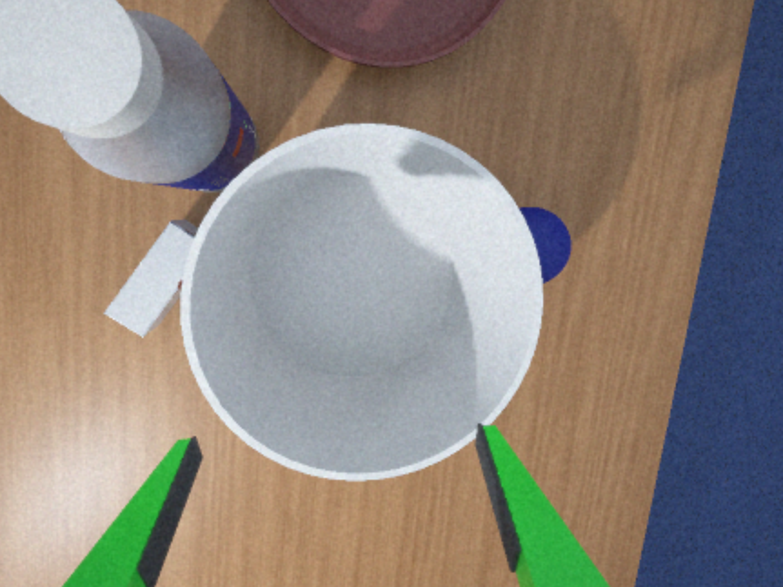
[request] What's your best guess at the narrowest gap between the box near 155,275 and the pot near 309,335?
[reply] 1.1 centimetres
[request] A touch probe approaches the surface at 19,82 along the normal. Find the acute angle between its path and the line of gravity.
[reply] 0 degrees
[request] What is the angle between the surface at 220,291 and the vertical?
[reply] 7 degrees
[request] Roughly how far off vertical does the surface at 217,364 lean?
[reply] 3 degrees
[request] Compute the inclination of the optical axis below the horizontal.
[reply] 75 degrees
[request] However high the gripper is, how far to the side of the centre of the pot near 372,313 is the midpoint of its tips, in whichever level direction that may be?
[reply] 3.1 centimetres
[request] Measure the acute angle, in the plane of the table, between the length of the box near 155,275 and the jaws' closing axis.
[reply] 51 degrees
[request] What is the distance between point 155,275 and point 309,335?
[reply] 7.8 centimetres
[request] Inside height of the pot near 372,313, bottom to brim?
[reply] 7.3 centimetres
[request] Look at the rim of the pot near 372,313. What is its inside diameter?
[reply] 12.2 centimetres
